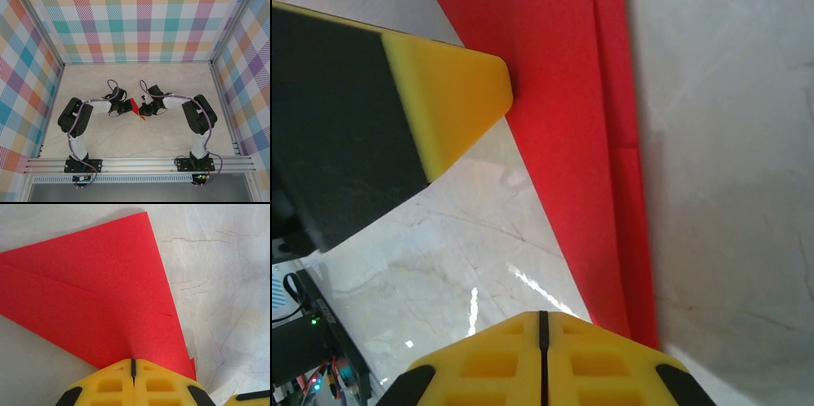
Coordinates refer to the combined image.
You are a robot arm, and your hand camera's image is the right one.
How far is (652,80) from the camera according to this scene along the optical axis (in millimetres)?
77

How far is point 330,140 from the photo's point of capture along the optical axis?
0.072 metres

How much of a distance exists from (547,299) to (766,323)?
0.068 m

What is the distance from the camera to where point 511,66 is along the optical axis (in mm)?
102

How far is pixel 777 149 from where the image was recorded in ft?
0.211

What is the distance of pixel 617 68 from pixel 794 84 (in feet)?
0.119

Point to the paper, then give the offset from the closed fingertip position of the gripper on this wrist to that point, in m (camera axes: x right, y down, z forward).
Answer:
[569,127], offset (0.007, -0.057, 0.001)

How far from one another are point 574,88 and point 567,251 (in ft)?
0.164

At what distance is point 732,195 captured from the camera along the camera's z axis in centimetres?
7.2

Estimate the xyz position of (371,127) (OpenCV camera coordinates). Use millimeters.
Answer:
(-37, -17, 74)

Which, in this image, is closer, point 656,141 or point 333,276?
point 656,141

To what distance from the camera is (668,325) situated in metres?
0.091

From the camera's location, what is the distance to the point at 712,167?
2.88 inches

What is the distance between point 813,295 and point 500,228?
9.6cm

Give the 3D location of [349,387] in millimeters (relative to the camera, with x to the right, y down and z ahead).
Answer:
(-216, 209, 375)

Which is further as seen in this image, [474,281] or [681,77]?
[474,281]

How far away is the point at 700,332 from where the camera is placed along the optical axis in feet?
0.278

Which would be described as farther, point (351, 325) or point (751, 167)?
point (351, 325)
